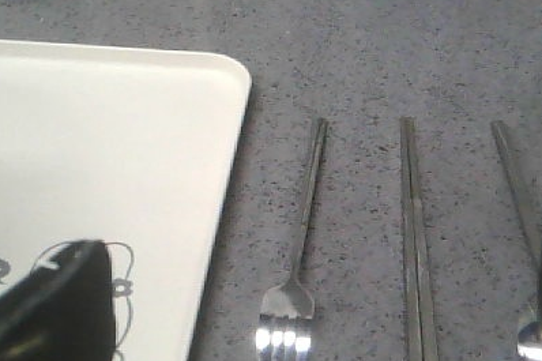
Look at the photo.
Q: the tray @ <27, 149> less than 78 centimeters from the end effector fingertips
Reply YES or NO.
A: YES
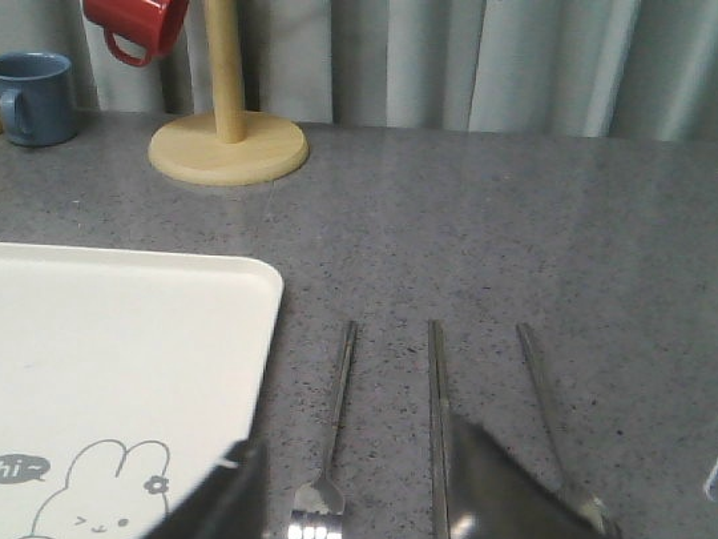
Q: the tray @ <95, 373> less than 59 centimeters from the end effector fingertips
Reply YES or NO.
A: YES
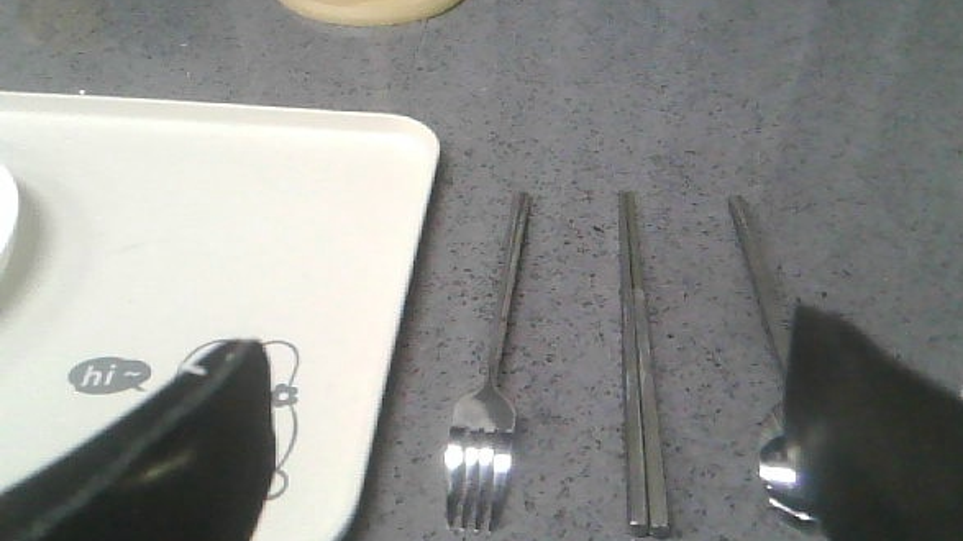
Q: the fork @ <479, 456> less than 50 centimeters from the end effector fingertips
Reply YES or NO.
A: YES
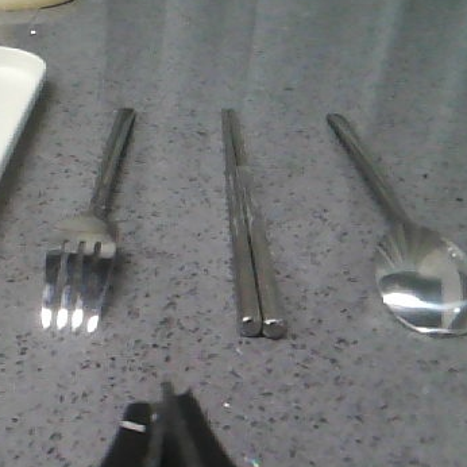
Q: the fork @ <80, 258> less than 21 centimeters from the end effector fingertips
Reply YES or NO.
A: YES
